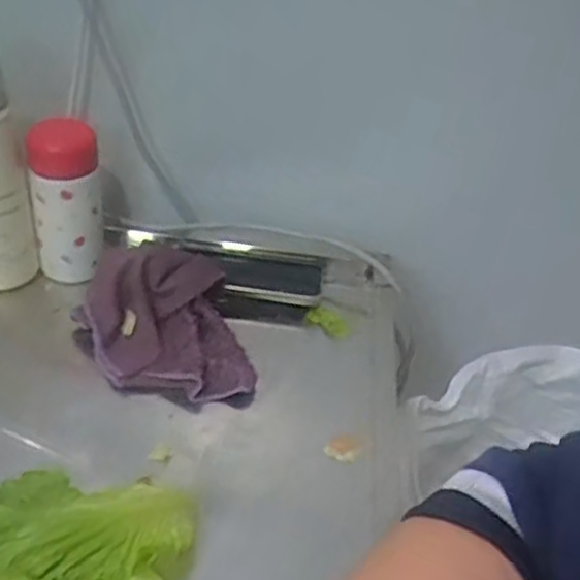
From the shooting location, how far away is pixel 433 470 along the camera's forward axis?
0.868 meters

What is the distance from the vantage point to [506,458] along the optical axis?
1.144ft

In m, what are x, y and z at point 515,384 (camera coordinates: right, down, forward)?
(0.243, 0.102, 0.805)

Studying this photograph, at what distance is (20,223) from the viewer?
0.695m

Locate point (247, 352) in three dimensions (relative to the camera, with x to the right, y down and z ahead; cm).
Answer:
(-4.0, 5.9, 68.7)

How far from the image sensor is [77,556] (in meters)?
0.467

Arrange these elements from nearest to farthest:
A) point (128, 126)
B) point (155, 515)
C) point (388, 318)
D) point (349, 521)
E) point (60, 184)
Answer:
point (155, 515)
point (349, 521)
point (60, 184)
point (128, 126)
point (388, 318)

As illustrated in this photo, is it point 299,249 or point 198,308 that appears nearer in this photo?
point 198,308

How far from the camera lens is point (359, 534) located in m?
0.591

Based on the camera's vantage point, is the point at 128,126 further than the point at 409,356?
No

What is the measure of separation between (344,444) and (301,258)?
0.253m

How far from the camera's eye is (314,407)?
64.3 centimetres

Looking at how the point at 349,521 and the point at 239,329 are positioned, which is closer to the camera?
the point at 349,521

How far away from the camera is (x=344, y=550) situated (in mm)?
589

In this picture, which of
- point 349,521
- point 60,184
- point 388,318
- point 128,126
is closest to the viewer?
point 349,521

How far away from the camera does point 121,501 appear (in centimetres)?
50.7

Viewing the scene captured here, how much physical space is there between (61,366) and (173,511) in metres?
0.342

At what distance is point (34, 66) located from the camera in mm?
724

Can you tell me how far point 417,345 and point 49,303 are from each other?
1.379 ft

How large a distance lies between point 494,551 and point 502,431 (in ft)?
1.890

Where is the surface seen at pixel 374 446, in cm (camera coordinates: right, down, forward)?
(7.1, 13.3, 62.6)

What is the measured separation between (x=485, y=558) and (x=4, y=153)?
538mm

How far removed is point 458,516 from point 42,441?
2.321 feet
